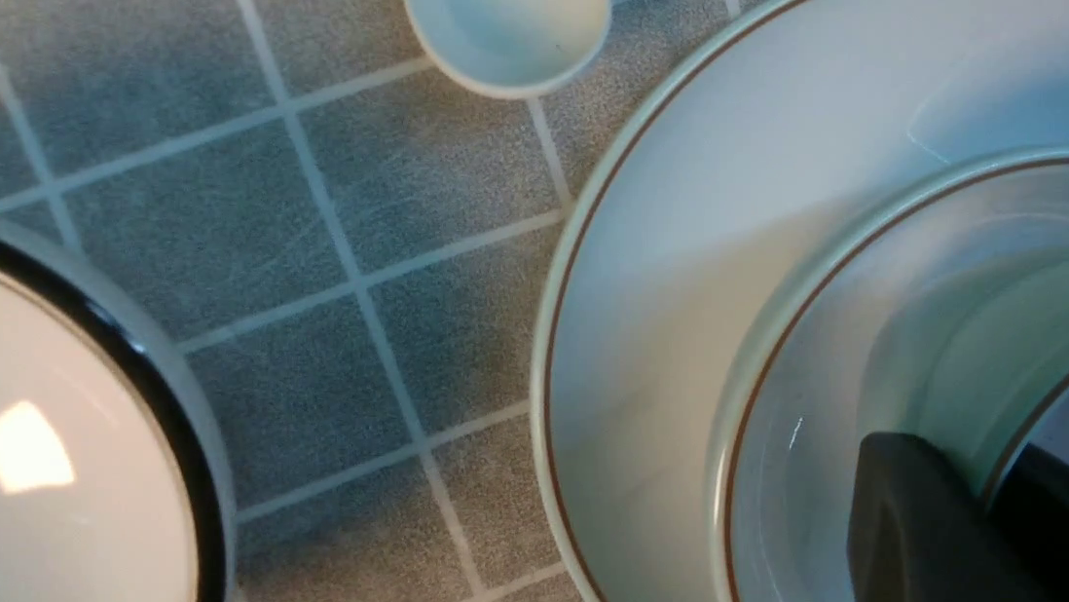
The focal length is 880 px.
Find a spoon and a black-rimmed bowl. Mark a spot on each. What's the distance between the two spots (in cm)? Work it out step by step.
Spoon: at (502, 2), depth ≈ 16.1 cm
Black-rimmed bowl: at (70, 466), depth ≈ 14.5 cm
Gap in the image plane ≈ 10.7 cm
Depth gap = 16.1 - 14.5 = 1.6 cm
Total distance = √(gap in the image plane² + depth gap²) = √(10.7² + 1.6²) = 10.8 cm
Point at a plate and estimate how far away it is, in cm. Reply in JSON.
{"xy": [702, 165], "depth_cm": 17.4}
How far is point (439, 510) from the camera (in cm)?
19.3
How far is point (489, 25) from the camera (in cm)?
16.0
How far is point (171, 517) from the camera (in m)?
0.132
